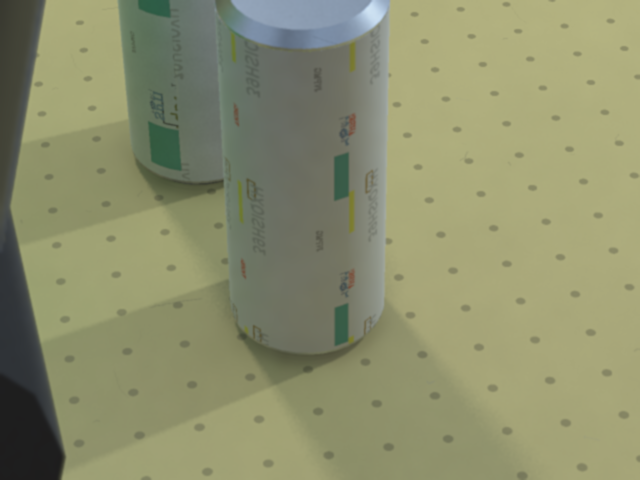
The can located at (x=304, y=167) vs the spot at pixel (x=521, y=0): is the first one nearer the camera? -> Yep.
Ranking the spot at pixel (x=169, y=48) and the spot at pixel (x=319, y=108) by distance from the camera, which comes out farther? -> spot at pixel (x=169, y=48)
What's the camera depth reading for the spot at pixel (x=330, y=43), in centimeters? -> 57.1
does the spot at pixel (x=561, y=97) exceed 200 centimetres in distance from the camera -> Nope.
